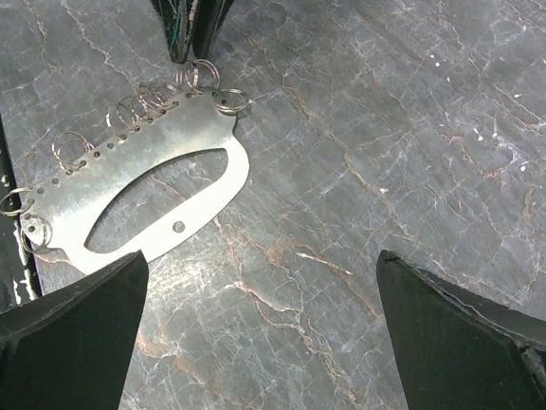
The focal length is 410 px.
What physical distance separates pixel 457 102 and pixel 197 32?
17.7 cm

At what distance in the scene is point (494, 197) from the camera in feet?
0.824

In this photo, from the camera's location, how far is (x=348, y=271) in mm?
236

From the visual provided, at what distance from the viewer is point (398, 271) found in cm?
12.8

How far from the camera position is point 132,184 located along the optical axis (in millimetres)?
256

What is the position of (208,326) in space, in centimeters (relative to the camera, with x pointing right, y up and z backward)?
(-3.6, -6.8, -22.7)

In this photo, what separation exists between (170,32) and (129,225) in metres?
0.122

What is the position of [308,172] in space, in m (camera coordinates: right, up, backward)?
(0.022, 0.020, -0.258)

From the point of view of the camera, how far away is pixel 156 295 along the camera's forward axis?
23.3 cm

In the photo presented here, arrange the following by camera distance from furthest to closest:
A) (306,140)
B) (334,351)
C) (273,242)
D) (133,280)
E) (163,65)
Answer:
(163,65), (306,140), (273,242), (334,351), (133,280)

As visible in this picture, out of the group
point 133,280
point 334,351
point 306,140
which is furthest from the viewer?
point 306,140

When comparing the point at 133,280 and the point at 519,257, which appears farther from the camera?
the point at 519,257

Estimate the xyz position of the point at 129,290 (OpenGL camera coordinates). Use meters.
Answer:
(-0.046, -0.027, -0.129)

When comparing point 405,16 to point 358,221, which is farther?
point 405,16

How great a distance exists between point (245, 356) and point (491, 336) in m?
0.166

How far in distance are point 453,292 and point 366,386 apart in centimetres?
13.5

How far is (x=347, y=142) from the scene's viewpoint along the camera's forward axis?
0.265m

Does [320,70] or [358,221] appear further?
[320,70]

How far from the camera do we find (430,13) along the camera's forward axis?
0.300 metres

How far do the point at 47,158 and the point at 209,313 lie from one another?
0.148 m

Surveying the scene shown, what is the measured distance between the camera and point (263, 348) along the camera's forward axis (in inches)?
8.76

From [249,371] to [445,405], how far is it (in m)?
0.141

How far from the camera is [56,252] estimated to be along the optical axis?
24.2 centimetres
